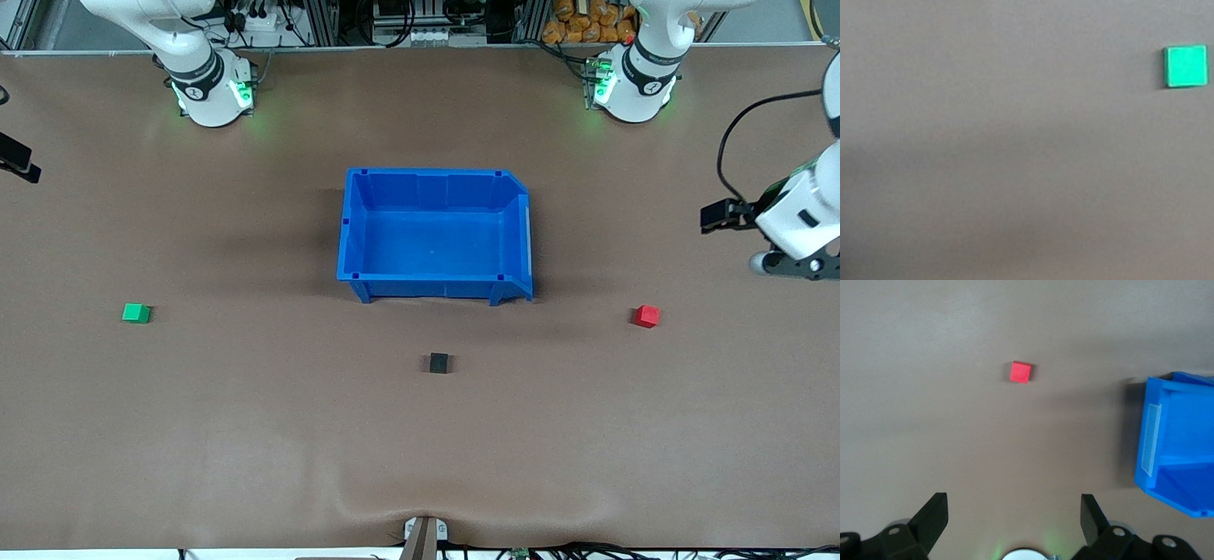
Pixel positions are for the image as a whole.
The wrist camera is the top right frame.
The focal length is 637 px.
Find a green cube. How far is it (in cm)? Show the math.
Location: (1185, 66)
Edge pixels: (1164, 66), (1208, 66)
Apparent size = 1208 − 1164 = 44 px
Real size ≈ 4.0 cm
Distance = focal length × real size ÷ apparent size = 637 × 4.0 ÷ 44 = 57.9 cm
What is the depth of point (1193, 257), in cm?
65.5
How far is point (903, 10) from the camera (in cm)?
60.3
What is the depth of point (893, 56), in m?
0.613
